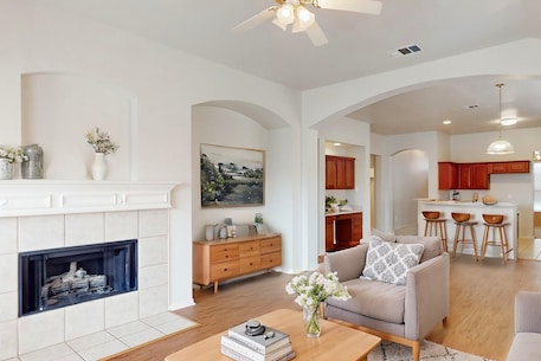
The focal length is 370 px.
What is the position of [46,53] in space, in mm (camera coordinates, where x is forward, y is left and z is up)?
(3296, 2005, 1132)

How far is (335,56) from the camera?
444 cm

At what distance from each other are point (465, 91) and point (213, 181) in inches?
169

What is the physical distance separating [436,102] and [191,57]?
4.58 meters

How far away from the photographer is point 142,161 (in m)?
3.96

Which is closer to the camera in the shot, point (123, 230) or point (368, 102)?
point (123, 230)

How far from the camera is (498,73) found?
13.5 feet

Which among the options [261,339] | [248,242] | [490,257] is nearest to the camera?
[261,339]

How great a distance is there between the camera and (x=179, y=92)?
14.1 ft

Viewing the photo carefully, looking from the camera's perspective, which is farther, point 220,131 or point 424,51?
point 220,131

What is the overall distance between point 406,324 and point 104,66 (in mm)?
3607

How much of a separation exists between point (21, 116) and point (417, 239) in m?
3.92

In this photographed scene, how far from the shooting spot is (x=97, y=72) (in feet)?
11.9

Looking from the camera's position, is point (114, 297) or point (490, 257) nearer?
point (114, 297)

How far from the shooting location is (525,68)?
3974 millimetres

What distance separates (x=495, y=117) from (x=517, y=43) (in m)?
4.69

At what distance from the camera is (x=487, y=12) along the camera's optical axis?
10.9 feet

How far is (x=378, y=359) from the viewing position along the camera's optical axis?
2.99 m

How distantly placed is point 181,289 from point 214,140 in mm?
2148

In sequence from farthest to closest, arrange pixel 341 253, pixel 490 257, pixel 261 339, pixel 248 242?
pixel 490 257 > pixel 248 242 > pixel 341 253 > pixel 261 339

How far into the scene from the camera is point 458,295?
186 inches

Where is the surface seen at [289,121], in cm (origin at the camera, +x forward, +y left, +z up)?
(578, -29, 92)

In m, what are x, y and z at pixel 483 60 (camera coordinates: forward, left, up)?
(4.20, -2.36, 1.33)
